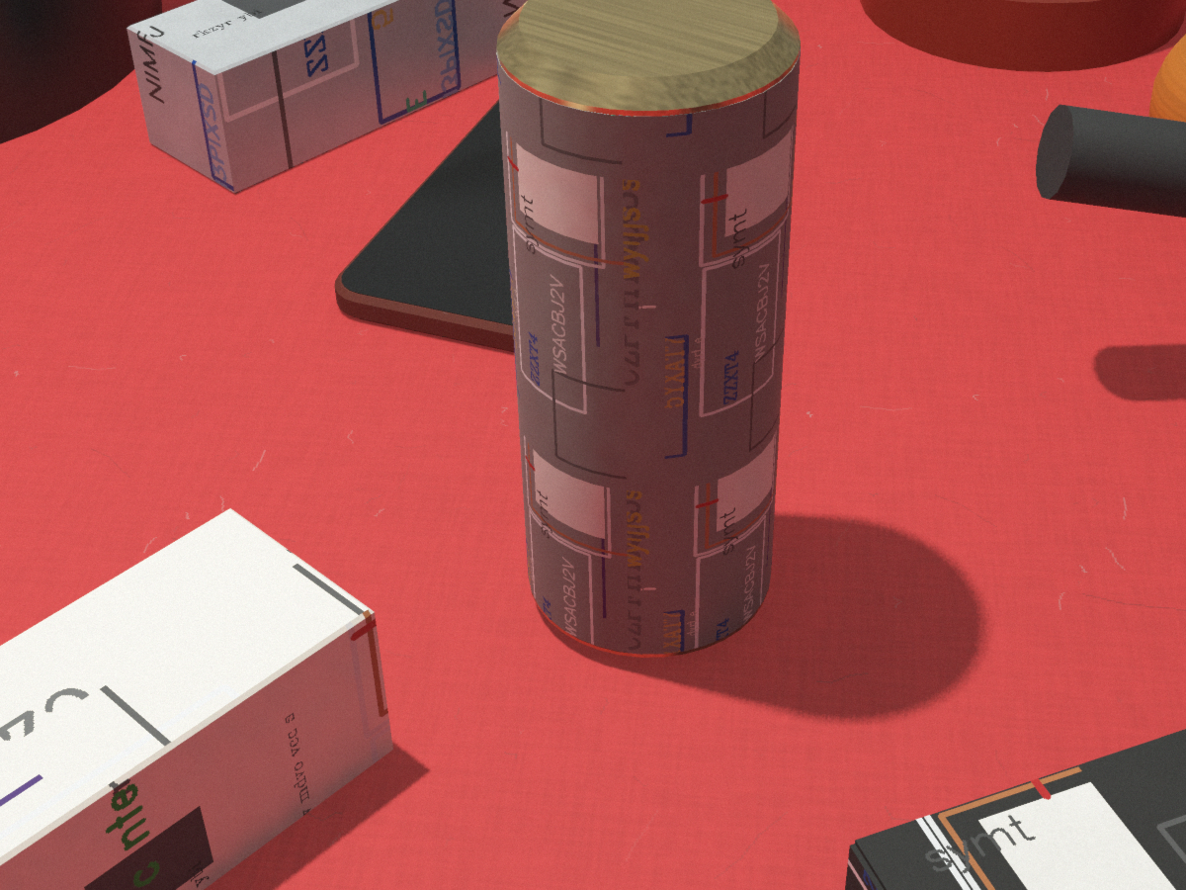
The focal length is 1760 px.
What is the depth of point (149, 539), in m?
0.403
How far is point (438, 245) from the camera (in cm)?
48.4
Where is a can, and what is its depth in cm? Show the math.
Position in the image: (648, 308)
Edge pixels: (513, 328), (784, 328)
Apparent size = 784 - 513 = 271 px
Actual size ~ 5.1 cm
Distance from the camera = focal length * actual size / apparent size = 1760 * 5.1 / 271 = 33.1 cm
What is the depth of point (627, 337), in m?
0.315
